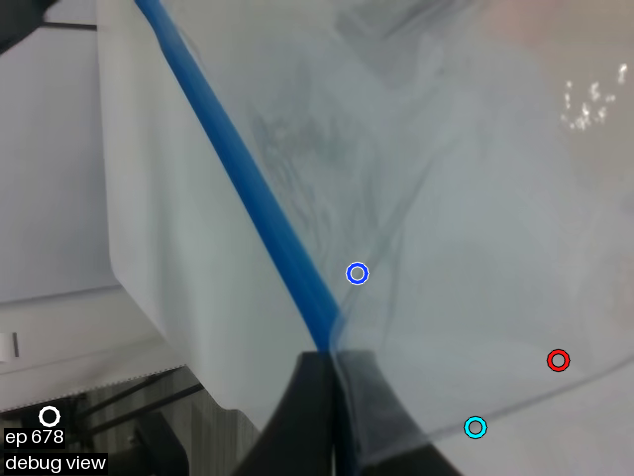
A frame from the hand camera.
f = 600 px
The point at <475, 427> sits 30.6 cm from the camera.
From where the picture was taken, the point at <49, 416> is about 300.2 cm away.
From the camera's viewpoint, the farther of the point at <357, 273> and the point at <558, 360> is the point at <357, 273>.
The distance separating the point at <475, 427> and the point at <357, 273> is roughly 11.2 cm.
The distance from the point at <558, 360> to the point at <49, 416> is 319.8 cm.
